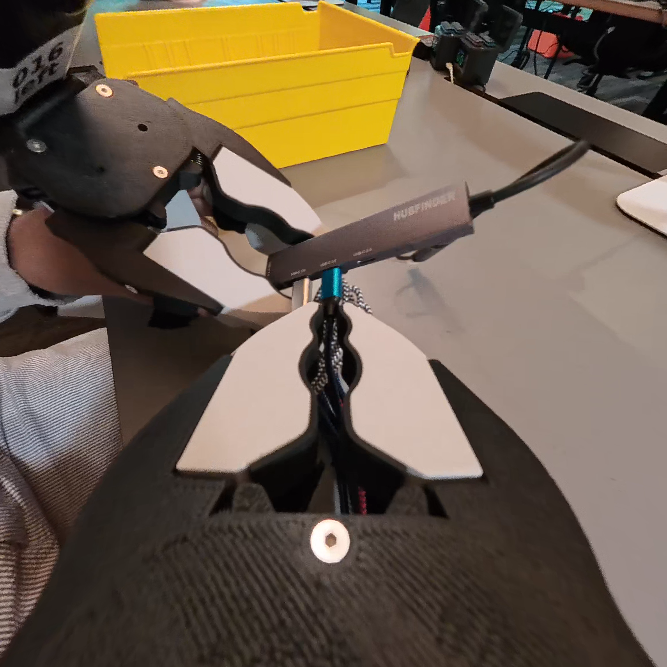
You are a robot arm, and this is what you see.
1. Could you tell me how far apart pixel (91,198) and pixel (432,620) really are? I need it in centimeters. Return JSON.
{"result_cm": 16.6}
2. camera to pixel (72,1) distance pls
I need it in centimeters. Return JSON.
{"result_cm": 8.8}
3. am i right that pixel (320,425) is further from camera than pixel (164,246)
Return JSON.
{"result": true}
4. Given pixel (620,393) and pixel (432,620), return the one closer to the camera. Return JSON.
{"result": "pixel (432,620)"}
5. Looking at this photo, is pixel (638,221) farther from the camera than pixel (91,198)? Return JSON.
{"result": true}
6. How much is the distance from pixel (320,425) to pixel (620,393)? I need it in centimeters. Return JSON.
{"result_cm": 19.3}
